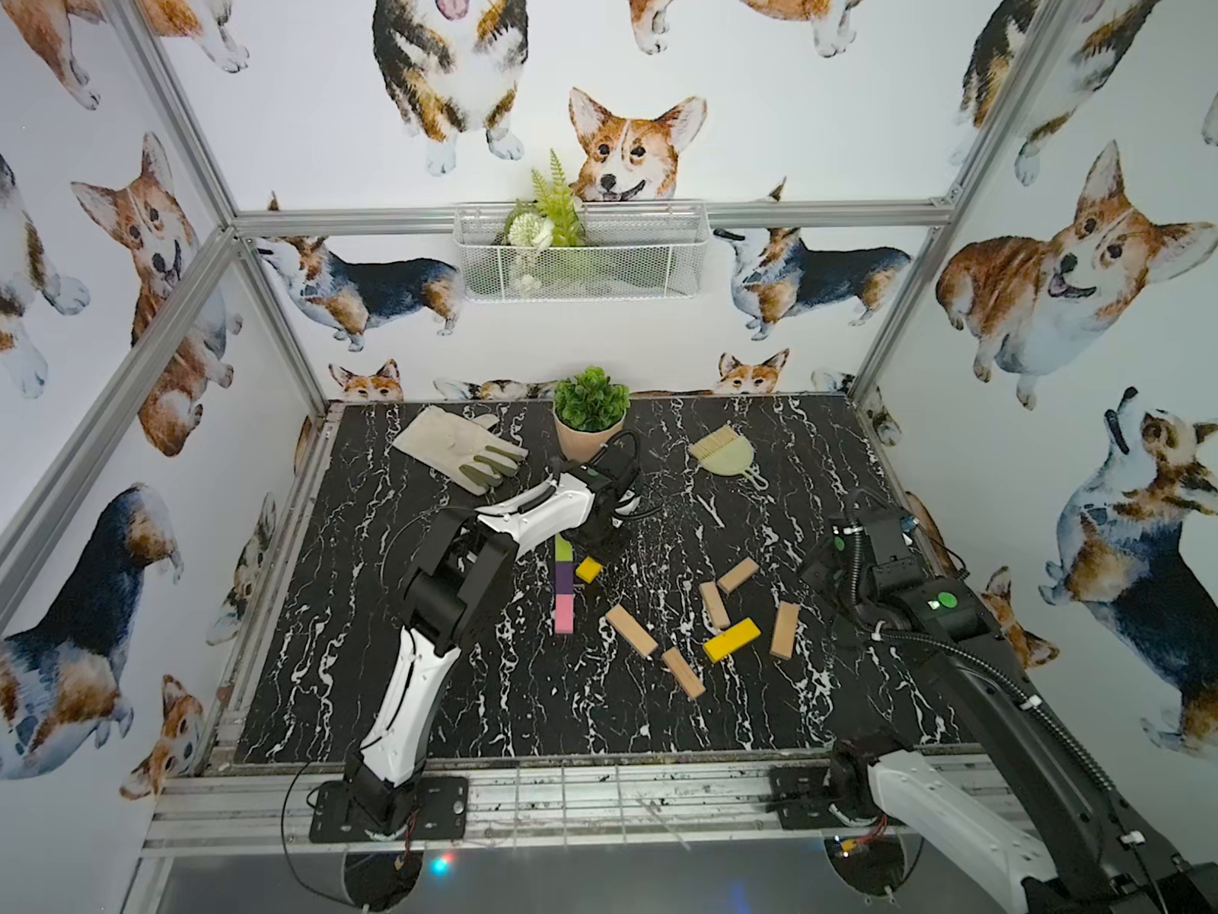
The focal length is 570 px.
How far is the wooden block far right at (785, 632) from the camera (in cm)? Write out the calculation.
Endpoints: (780, 660), (790, 603)
Physical size ≈ 9.3 cm
Size in the image = √((790 - 780)² + (660 - 603)²) = 58 px
Distance from the camera = focal length × physical size / size in the image = 570 × 9.3 / 58 = 91.4 cm
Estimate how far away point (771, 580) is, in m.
0.971
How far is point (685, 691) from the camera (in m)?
0.847
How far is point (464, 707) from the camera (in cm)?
84.0
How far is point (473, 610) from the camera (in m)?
0.558
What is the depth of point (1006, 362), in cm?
87.9
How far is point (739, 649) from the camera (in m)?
0.891
